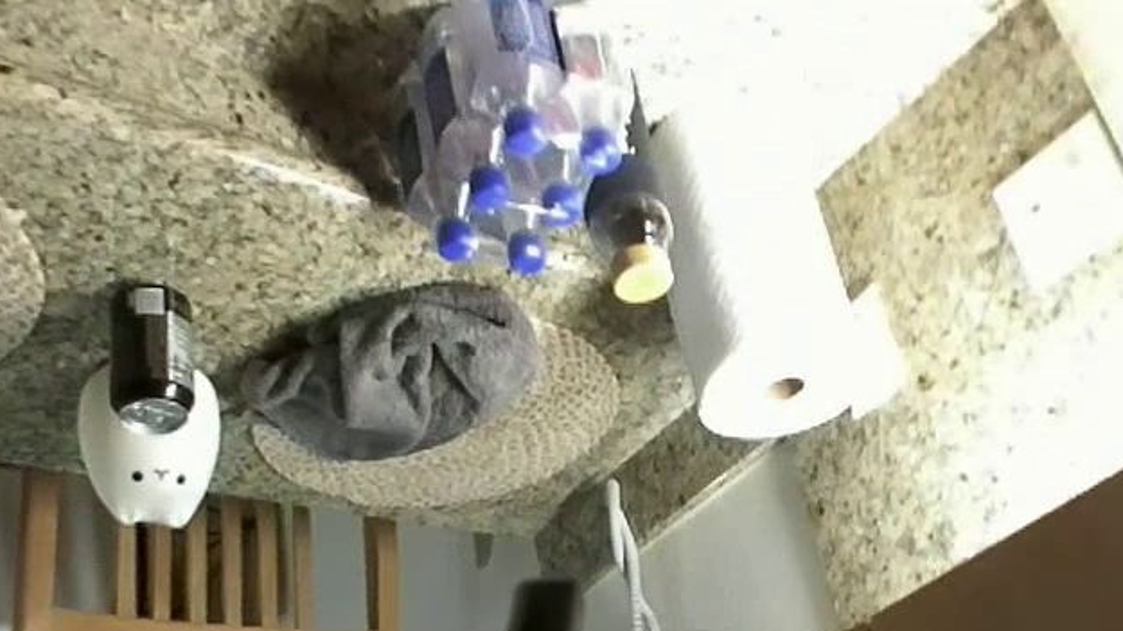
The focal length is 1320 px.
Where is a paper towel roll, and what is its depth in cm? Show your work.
Position in the image: (762, 317)
Opposite edges: (708, 104), (790, 432)
Size in pixels = sqrt((790 - 708)^2 + (432 - 104)^2) = 338 px
Real size: about 32.0 cm
Distance from the camera = focal length * real size / size in pixels = 1320 * 32.0 / 338 = 125.0 cm
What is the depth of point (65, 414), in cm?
126.4
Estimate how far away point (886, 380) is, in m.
1.28
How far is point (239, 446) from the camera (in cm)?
137.8
